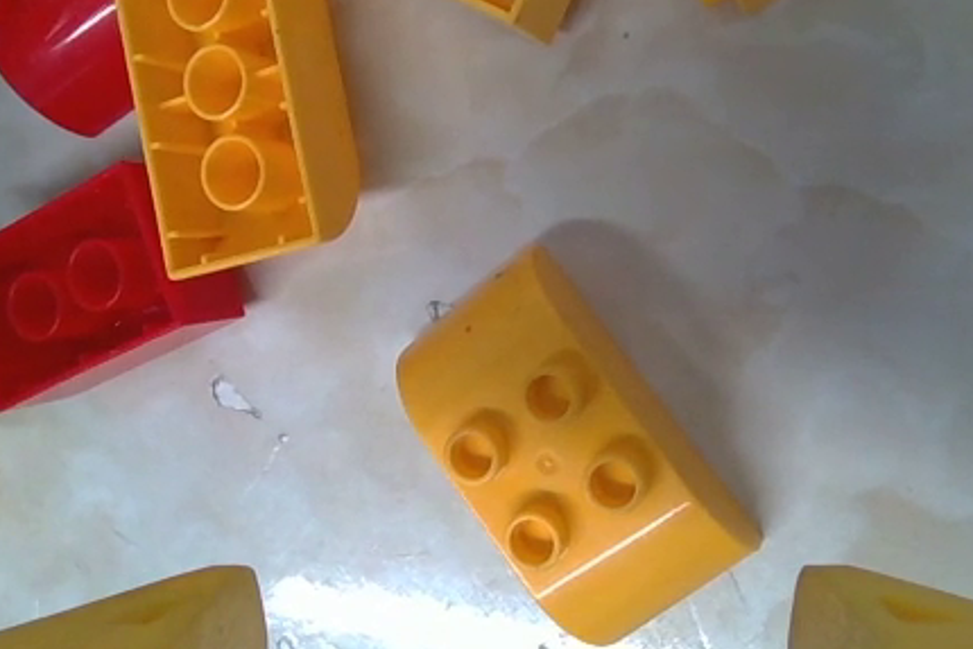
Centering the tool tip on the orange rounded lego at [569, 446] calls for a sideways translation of 7mm to the right.
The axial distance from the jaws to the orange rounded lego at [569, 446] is 43mm.
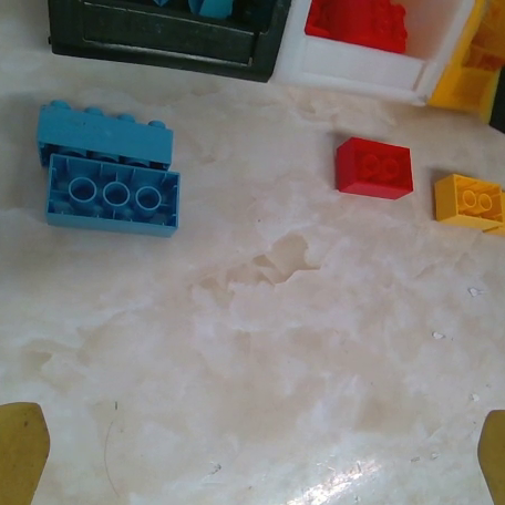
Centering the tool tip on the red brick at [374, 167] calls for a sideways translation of 73mm to the right.
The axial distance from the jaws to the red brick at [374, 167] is 219mm.
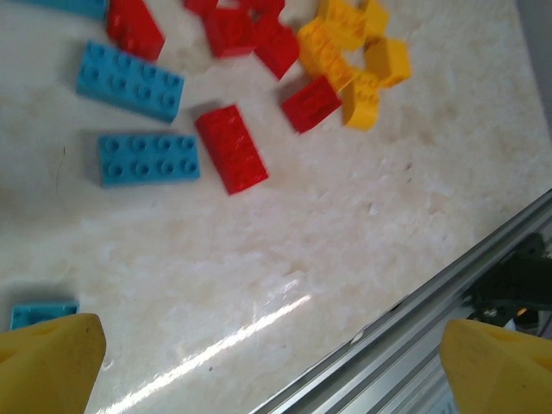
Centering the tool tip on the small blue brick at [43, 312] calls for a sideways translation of 129mm to the left.
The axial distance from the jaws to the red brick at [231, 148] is 180mm.
